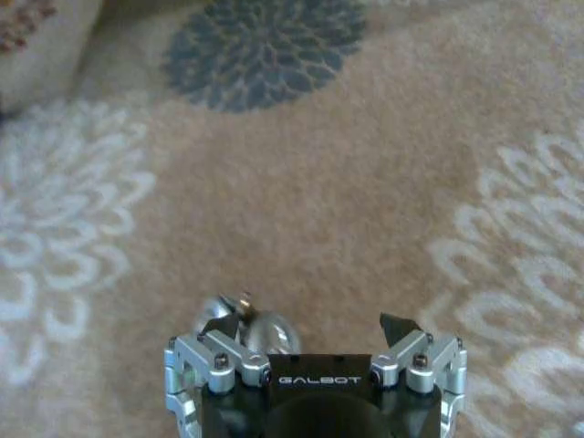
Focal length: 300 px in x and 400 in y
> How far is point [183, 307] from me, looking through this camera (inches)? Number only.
11
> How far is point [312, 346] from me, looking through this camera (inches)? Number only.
10
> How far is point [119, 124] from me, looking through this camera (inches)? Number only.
18
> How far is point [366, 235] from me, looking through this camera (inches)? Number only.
12
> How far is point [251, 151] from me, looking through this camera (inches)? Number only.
15
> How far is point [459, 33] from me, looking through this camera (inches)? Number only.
18
